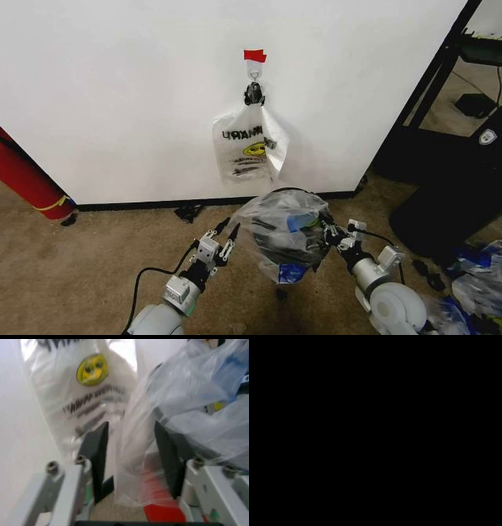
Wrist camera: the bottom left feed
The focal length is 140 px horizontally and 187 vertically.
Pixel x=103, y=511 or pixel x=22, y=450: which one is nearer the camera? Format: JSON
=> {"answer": "pixel x=22, y=450"}
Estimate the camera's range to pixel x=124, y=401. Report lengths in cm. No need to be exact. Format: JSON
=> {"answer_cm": 40}
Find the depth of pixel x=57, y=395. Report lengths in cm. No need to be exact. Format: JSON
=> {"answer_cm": 34}
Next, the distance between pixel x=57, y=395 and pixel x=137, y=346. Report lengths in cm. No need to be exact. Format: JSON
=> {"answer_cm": 30}
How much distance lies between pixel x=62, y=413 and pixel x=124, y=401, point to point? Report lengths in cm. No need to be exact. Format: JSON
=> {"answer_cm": 18}
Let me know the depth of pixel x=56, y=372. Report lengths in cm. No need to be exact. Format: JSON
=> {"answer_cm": 33}
